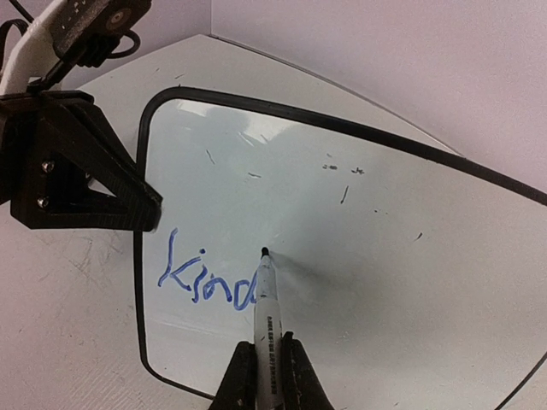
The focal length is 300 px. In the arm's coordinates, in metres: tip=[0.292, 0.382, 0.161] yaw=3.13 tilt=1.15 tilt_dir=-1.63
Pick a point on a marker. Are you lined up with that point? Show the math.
Marker: pixel (267, 307)
Where the gripper would land, going straight down: (273, 354)
Error right in the picture ≈ -0.002 m
Error up in the picture ≈ 0.016 m
Picture right, in the arm's axes = (cos(yaw), sin(yaw)) = (cos(3.13), sin(3.13)) = (-1.000, 0.012)
Picture up, in the arm's axes = (-sin(yaw), cos(yaw)) = (-0.012, -1.000)
Move = error right × picture right + error up × picture up = -0.002 × (-1.000, 0.012) + 0.016 × (-0.012, -1.000) = (0.002, -0.016) m
Target = tip + move = (0.292, 0.382) + (0.002, -0.016) = (0.294, 0.366) m
Distance to move = √(0.002² + (-0.016)²) = 0.016 m
Lined up (within 0.02 m)? 0.016 < 0.02, so yes
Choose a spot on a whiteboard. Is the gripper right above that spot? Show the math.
Whiteboard: pixel (407, 248)
Where the gripper would land, going straight down: (273, 354)
Error right in the picture ≈ 0.062 m
Error up in the picture ≈ 0.044 m
Picture right, in the arm's axes = (cos(yaw), sin(yaw)) = (cos(3.13), sin(3.13)) = (-1.000, 0.012)
Picture up, in the arm's axes = (-sin(yaw), cos(yaw)) = (-0.012, -1.000)
Move = error right × picture right + error up × picture up = 0.062 × (-1.000, 0.012) + 0.044 × (-0.012, -1.000) = (-0.063, -0.043) m
Target = tip + move = (0.292, 0.382) + (-0.063, -0.043) = (0.229, 0.339) m
Distance to move = √((-0.063)² + (-0.043)²) = 0.076 m
Lined up (within 0.02 m)? 0.076 ≥ 0.02, so no
